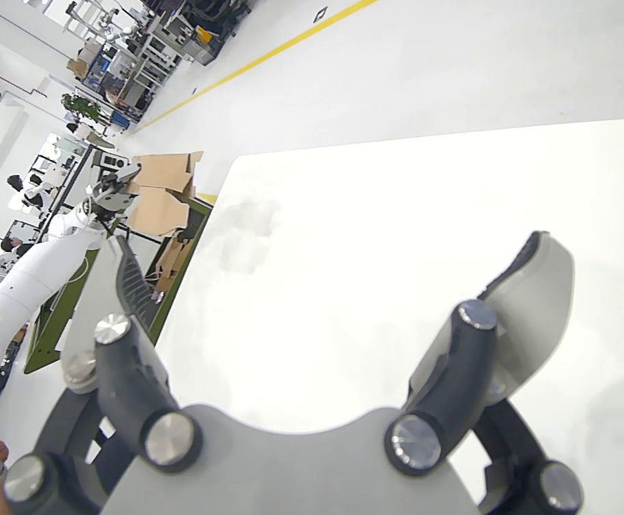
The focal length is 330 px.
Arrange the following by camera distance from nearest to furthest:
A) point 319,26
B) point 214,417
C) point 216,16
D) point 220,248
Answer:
point 214,417
point 220,248
point 319,26
point 216,16

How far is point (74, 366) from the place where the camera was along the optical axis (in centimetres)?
8.1

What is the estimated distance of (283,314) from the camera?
51.4cm

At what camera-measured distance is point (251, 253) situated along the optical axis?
633 mm

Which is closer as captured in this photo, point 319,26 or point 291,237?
point 291,237

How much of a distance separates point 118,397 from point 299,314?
0.426 m

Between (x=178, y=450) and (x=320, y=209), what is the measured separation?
0.484 meters

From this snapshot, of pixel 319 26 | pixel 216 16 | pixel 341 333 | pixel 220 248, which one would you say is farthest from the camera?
pixel 216 16

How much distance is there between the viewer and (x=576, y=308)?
0.262m

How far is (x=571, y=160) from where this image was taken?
287 mm

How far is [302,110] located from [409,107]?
2.753 feet

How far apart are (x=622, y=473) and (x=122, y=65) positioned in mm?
6410

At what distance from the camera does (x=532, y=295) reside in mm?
78

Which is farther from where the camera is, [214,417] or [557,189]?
[557,189]

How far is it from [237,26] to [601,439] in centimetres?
462.3

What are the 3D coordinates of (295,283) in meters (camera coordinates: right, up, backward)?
(-0.029, -0.037, -0.518)

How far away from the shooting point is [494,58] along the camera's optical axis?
1.094m

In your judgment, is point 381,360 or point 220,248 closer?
point 381,360

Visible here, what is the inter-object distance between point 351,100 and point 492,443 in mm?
1777

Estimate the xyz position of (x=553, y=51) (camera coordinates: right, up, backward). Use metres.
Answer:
(0.797, 0.668, -0.942)

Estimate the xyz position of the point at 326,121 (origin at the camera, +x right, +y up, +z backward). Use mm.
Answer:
(70, 759, -1719)

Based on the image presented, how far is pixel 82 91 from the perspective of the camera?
5041 mm

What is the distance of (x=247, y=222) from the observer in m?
0.685
